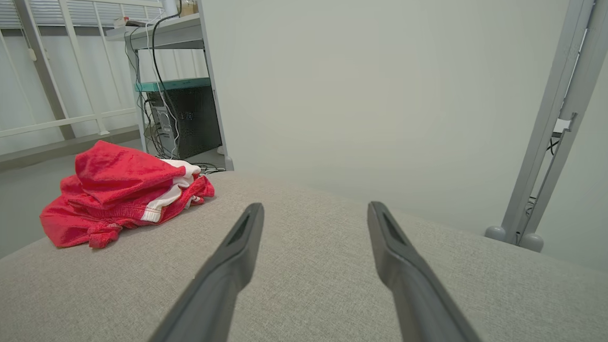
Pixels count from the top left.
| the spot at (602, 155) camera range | 425mm |
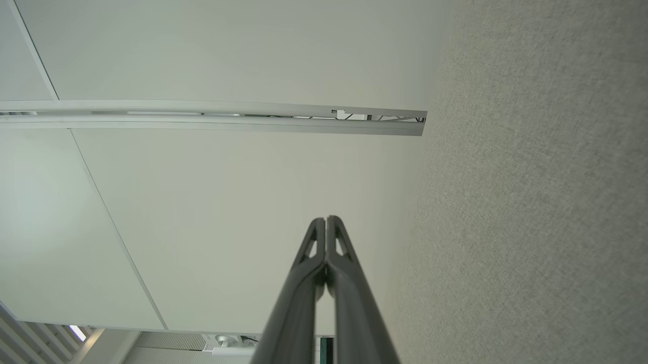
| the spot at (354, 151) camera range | 704mm |
